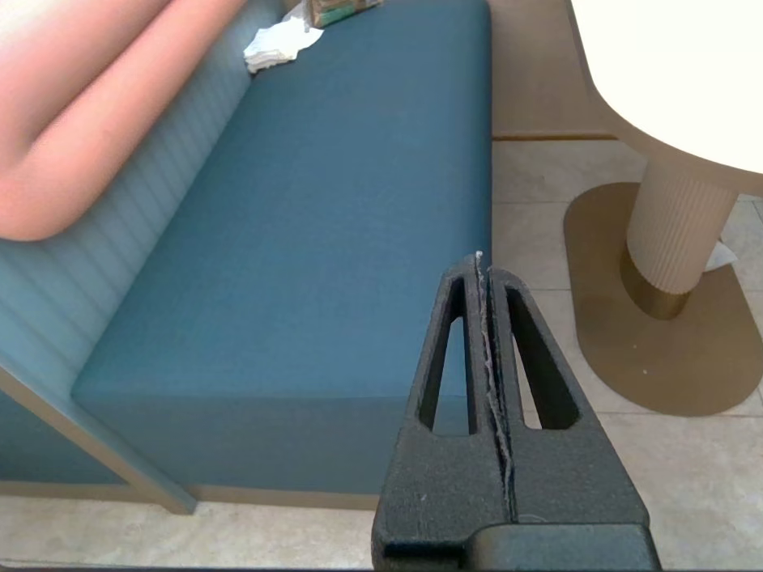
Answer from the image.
<question>What's the actual width across the table pedestal located at x=672, y=346?</question>
<answer>40.6 cm</answer>
<question>What distance separates the table pedestal located at x=672, y=346 from the camera?</question>
<answer>115.2 cm</answer>
